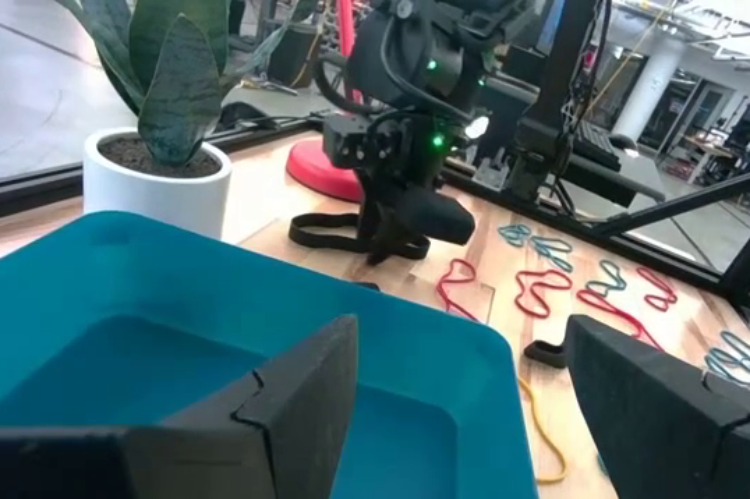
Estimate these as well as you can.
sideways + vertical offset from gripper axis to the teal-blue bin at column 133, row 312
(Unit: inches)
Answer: 7.5 left and 2.9 down
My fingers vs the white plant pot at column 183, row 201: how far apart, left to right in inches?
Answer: 6.3 left
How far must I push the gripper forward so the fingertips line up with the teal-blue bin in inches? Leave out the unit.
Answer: 6.0
